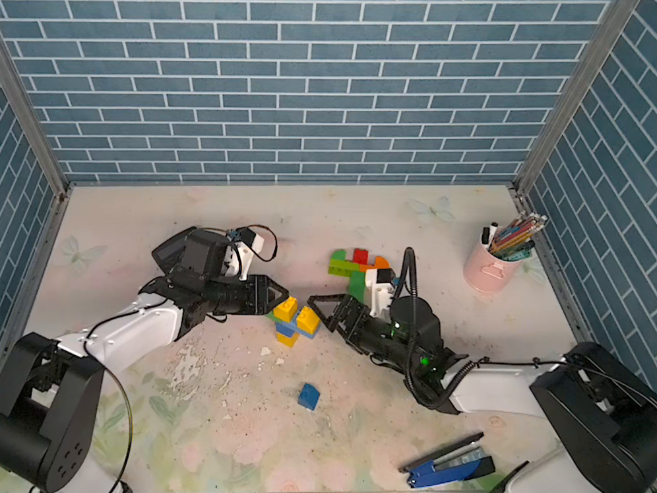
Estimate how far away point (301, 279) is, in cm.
105.8
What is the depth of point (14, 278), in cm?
105.9
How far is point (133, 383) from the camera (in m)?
0.907
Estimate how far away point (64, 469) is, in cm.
46.2
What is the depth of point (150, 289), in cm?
66.6
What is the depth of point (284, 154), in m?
1.201
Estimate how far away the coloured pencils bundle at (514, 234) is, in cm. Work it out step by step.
Edges: (493, 254), (534, 213)
Physical span ≈ 11.7 cm
Apparent span = √((534 − 493)² + (254 − 213)²) = 58 px
Focal length ≈ 490 px
Distance from the camera = focal length × physical span / apparent span = 490 × 11.7 / 58 = 98.8 cm
